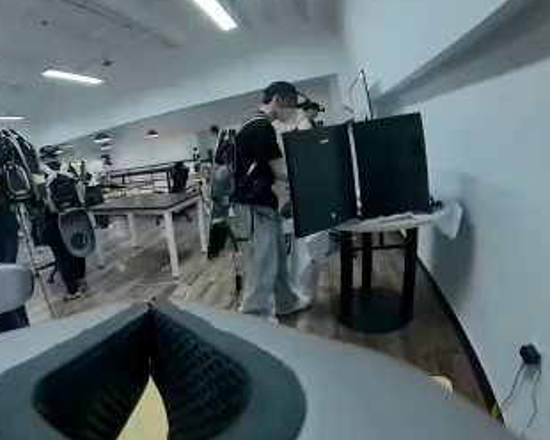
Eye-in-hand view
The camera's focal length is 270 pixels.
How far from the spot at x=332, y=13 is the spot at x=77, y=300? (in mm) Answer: roughly 5018 millimetres
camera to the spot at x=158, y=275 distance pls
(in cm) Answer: roughly 258 centimetres
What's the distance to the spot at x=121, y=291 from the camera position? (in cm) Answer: roughly 222 centimetres
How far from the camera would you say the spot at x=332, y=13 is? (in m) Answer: roughly 3.58 metres
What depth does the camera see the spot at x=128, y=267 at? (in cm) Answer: roughly 277 centimetres
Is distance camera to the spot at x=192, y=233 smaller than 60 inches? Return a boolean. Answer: false
